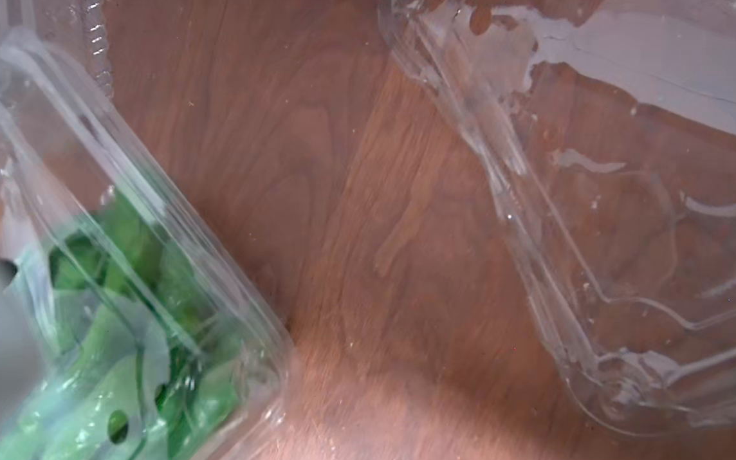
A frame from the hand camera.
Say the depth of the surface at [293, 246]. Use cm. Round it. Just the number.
17

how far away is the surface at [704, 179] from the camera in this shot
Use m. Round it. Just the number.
0.13

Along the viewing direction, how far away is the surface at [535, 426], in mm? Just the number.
132

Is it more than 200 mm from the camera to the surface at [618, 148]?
No.

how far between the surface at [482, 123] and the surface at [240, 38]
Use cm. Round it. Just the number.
10

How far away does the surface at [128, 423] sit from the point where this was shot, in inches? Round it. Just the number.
6

